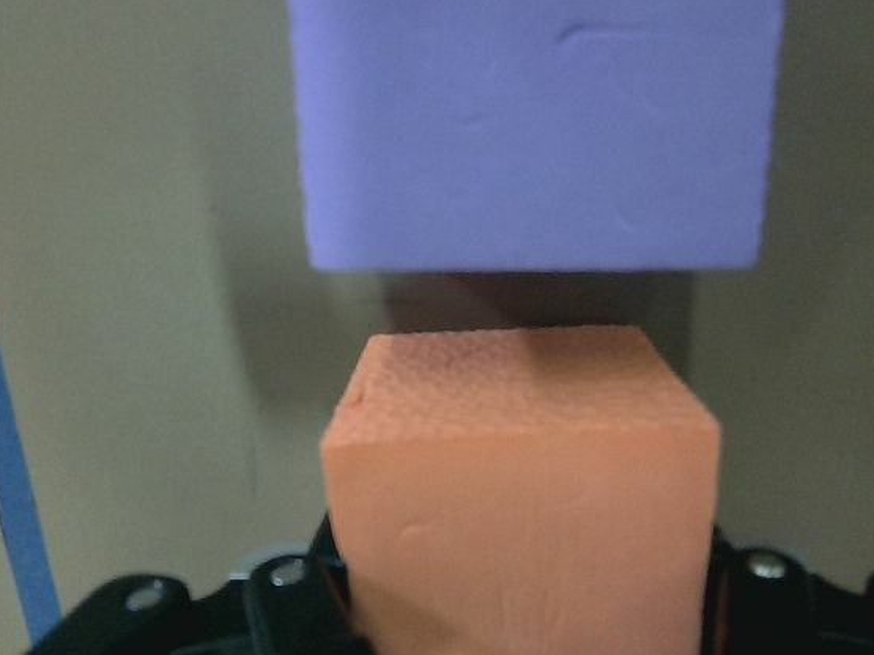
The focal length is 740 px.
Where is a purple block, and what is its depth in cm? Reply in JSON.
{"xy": [523, 107], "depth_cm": 9.2}
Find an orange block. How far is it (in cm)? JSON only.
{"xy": [523, 474], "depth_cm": 10.8}
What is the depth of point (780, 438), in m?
0.170
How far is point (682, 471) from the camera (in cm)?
10.8
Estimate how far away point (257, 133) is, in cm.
15.3
